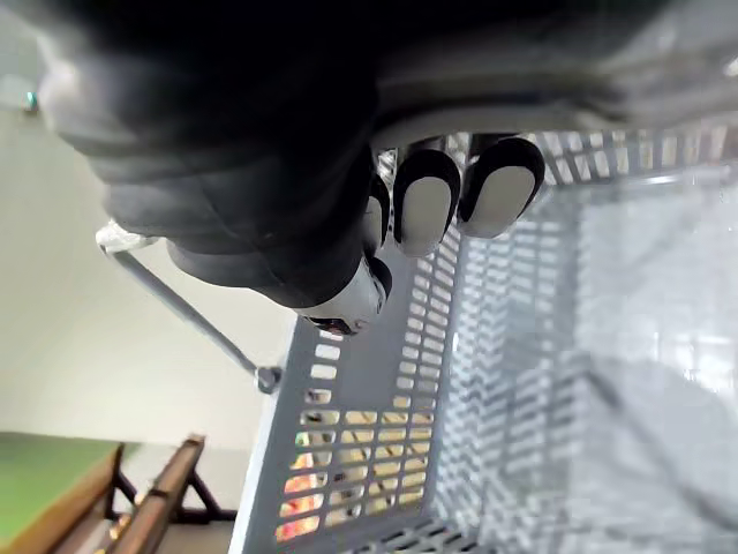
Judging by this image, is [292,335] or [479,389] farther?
[479,389]

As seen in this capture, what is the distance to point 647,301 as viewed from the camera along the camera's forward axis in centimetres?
23.1

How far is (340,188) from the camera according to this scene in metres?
0.065

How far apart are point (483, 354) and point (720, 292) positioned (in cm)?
15.3

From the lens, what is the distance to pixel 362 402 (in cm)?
24.0

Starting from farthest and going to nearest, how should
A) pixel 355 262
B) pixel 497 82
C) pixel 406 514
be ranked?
pixel 406 514 → pixel 355 262 → pixel 497 82

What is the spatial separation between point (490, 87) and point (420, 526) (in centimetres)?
29.5

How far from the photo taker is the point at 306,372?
0.659 feet

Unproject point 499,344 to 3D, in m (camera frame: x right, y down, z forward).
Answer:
(0.115, 0.046, 0.285)

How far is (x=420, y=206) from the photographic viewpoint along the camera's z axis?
0.099 metres

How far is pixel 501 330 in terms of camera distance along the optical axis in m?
0.286

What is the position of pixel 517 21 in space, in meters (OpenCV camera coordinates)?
(0.024, -0.040, 0.052)

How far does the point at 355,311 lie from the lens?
106 millimetres

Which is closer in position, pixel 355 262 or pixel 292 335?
pixel 355 262

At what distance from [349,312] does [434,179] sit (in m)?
0.045

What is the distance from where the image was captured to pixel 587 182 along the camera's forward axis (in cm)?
26.9

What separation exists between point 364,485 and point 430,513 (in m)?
0.079

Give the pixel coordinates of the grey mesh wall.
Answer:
[381, 438]
